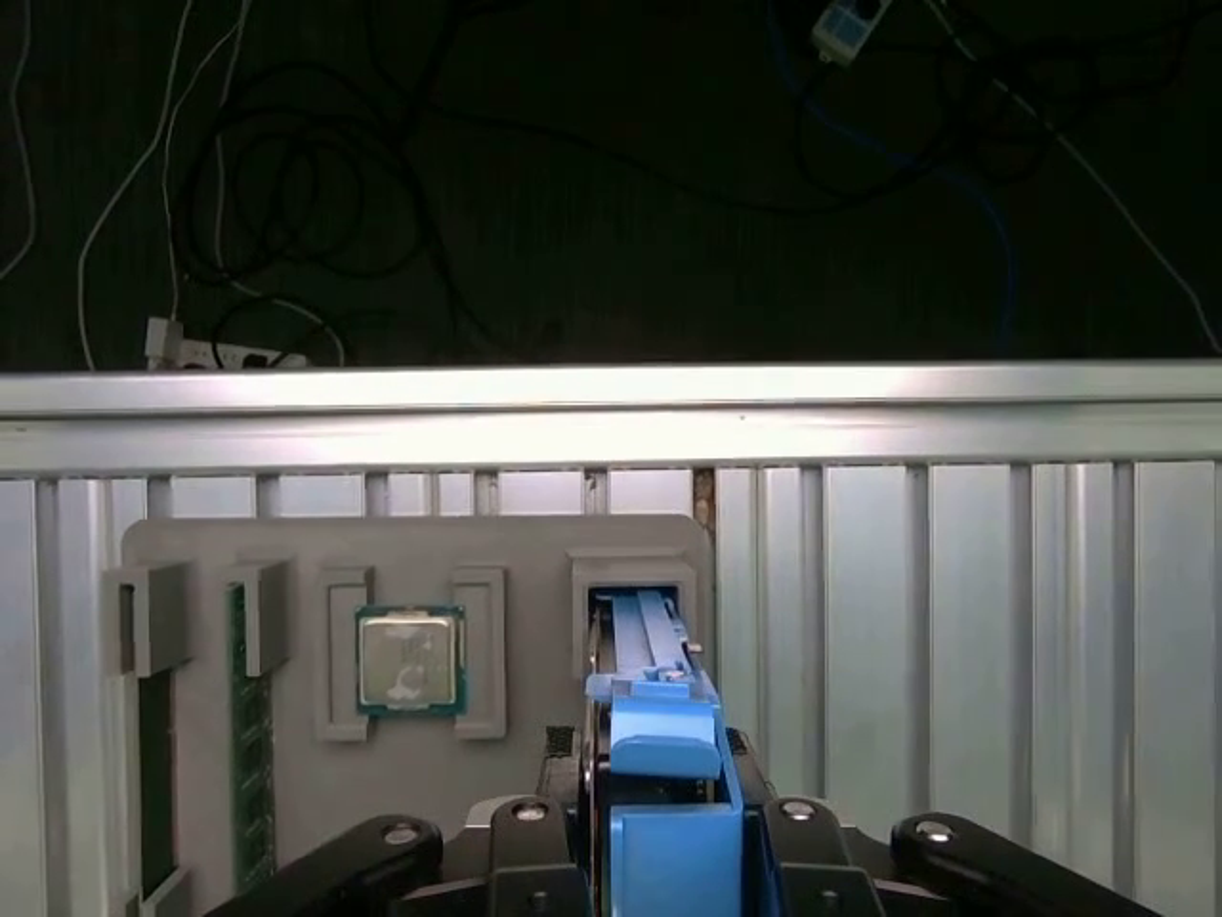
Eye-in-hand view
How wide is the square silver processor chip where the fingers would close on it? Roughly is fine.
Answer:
Approximately 3 cm.
